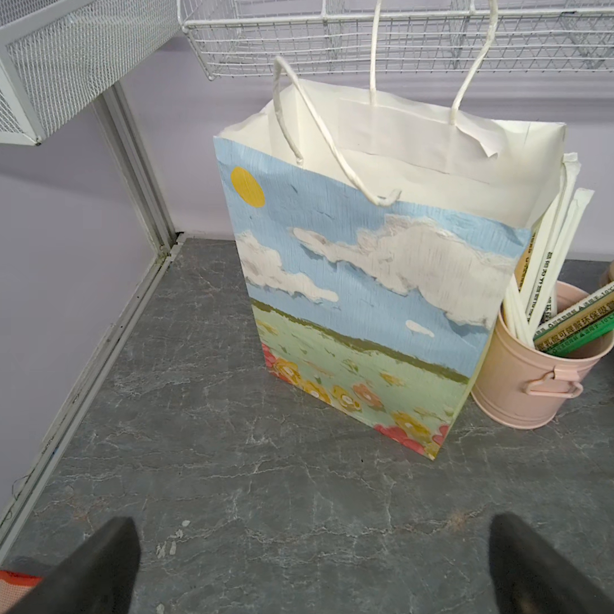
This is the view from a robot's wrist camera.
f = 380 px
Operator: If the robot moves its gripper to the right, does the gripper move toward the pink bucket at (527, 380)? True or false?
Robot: True
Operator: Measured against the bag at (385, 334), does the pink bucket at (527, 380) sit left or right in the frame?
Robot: Right
